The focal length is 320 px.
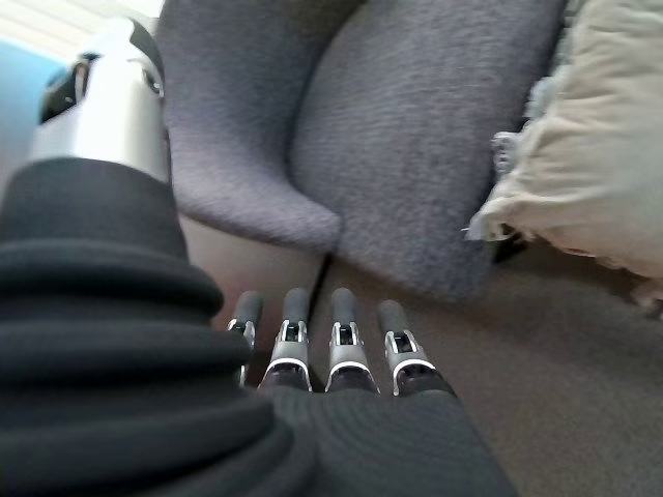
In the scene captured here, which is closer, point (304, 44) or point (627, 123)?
point (627, 123)

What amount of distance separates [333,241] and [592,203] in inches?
12.71

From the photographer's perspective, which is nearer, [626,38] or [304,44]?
[626,38]

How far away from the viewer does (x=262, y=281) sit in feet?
3.681

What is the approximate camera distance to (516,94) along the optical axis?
365mm

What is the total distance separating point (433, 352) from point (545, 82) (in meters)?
0.599

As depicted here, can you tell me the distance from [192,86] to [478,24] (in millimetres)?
579

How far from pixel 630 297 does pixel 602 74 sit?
15.75 inches

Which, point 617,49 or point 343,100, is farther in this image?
point 343,100

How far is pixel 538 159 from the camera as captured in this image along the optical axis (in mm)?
339

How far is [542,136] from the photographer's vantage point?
334mm

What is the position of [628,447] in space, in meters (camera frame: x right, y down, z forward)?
(0.456, 0.311, 0.472)

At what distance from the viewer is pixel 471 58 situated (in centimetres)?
39.5

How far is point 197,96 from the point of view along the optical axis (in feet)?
2.409

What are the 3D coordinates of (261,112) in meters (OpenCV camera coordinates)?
(-0.115, -0.286, 0.795)

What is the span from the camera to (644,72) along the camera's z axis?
29.2cm

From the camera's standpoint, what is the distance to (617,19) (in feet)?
1.007
